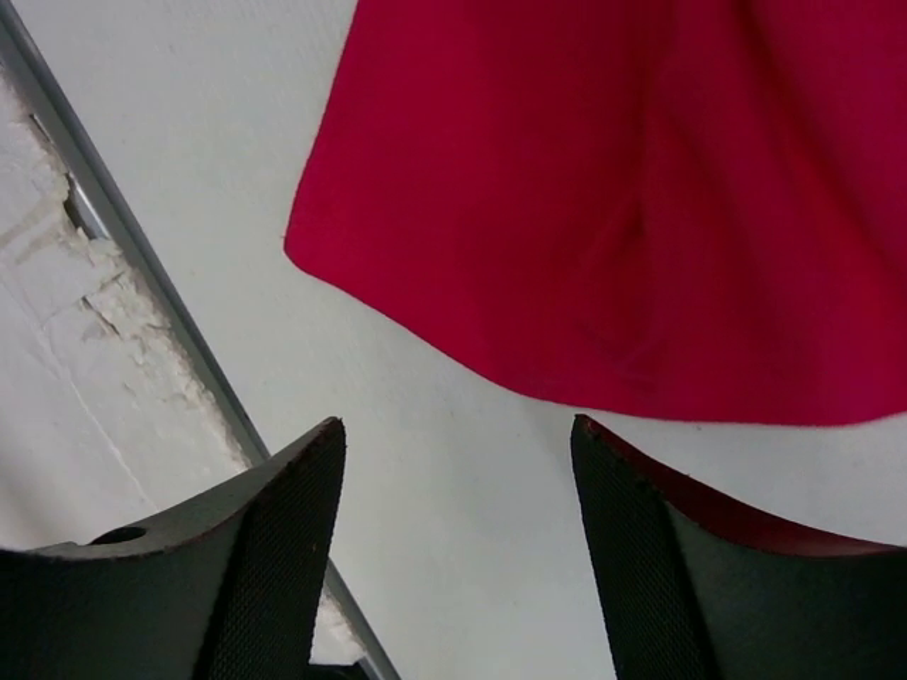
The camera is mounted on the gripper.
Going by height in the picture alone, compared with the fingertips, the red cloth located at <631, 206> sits higher.
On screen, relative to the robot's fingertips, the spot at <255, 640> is lower.
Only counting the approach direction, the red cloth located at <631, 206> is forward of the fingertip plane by 2 inches.
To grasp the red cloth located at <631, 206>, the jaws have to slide right.
